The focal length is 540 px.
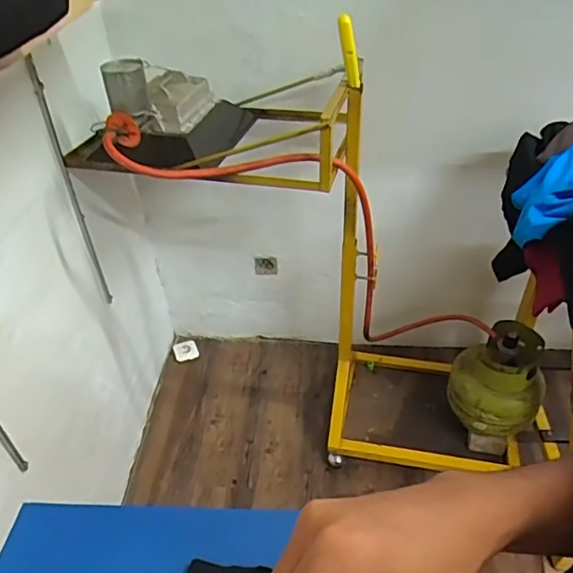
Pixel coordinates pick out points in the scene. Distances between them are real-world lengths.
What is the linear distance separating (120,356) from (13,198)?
2.055 ft

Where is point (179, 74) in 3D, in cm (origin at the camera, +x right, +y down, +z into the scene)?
(-24.8, -49.1, 128.3)

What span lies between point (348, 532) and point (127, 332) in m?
1.496

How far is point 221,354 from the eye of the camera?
2.045 metres

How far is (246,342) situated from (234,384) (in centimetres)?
18.8

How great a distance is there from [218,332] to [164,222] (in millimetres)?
534

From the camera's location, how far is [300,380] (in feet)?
6.221

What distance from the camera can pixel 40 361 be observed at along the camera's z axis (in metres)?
1.219

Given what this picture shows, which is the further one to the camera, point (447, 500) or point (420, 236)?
point (420, 236)

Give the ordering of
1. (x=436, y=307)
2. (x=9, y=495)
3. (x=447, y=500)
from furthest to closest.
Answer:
(x=436, y=307) > (x=9, y=495) > (x=447, y=500)

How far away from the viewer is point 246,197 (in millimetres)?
1601

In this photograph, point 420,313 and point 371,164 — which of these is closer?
point 371,164

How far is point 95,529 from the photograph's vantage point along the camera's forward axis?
706 millimetres

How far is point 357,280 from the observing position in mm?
1473

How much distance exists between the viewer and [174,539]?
0.702 m

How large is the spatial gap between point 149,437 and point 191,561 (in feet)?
3.787

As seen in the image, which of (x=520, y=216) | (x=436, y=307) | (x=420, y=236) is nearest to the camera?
(x=520, y=216)

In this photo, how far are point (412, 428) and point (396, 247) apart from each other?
569mm

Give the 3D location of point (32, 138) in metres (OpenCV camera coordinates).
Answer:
(-0.515, -0.300, 1.133)

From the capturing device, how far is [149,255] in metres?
1.815

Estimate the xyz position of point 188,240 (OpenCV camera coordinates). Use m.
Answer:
(-0.321, -0.150, 1.802)

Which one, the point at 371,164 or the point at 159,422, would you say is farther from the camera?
the point at 159,422

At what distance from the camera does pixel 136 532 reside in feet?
2.308
